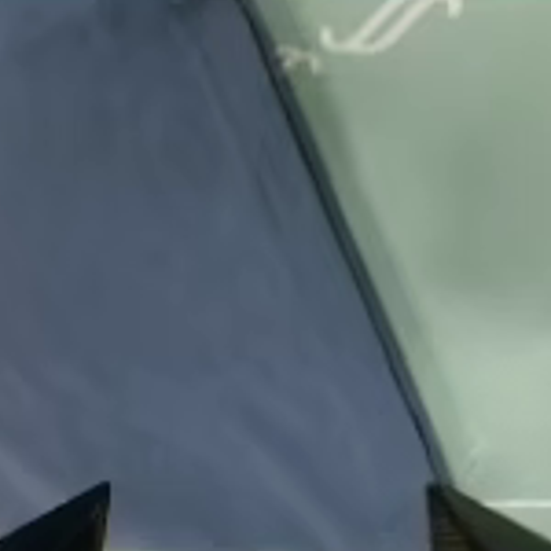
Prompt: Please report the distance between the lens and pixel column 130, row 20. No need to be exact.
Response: 23cm

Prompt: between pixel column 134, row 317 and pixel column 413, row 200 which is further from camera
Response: Pixel column 134, row 317

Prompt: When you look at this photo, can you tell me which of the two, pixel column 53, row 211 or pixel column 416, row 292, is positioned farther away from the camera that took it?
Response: Pixel column 53, row 211

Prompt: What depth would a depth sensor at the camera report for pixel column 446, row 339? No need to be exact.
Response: 21cm

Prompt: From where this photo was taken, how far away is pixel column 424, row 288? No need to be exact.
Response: 21cm

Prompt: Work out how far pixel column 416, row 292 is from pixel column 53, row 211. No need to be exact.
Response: 13cm

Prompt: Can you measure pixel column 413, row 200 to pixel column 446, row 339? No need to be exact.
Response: 4cm

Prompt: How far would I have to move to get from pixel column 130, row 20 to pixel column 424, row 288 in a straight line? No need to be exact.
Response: 10cm

